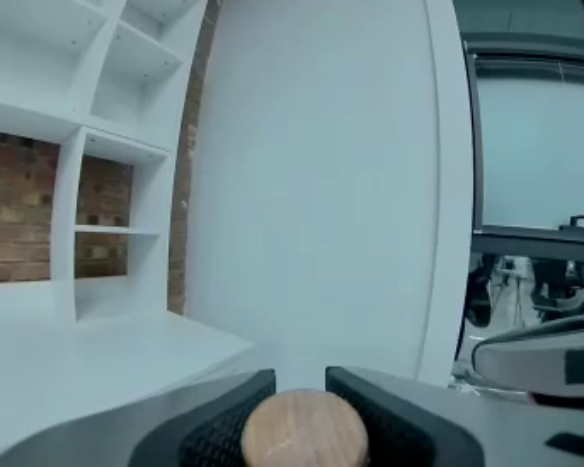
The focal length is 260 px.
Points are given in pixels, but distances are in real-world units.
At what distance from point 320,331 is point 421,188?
564 mm

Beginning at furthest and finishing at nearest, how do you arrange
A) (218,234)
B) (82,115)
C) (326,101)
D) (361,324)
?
(218,234) → (326,101) → (361,324) → (82,115)

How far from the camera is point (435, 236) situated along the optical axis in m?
0.691

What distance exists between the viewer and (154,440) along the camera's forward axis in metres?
0.049

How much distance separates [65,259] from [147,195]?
0.347m

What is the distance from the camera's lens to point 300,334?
34.23 inches

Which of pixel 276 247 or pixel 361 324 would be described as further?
pixel 276 247

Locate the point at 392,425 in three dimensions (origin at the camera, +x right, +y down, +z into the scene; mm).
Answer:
(29, 56, 61)

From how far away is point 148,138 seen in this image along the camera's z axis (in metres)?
0.681

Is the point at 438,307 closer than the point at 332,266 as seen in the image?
Yes

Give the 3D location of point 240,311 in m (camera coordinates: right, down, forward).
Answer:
(-0.207, 0.312, 0.995)

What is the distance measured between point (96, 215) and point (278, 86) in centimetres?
85.4

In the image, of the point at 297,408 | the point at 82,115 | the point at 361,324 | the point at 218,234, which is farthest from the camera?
the point at 218,234

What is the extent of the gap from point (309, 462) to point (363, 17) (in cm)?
120.1

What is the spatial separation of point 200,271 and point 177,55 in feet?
2.808

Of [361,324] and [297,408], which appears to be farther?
[361,324]

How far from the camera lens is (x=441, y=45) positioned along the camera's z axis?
0.676 metres

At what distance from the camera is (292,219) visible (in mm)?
908

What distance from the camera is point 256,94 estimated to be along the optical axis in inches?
40.04

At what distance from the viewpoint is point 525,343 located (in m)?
0.108

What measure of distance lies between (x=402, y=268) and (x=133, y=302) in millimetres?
860

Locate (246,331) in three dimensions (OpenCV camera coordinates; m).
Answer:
(-0.186, 0.394, 0.981)

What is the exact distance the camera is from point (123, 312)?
25.26 inches
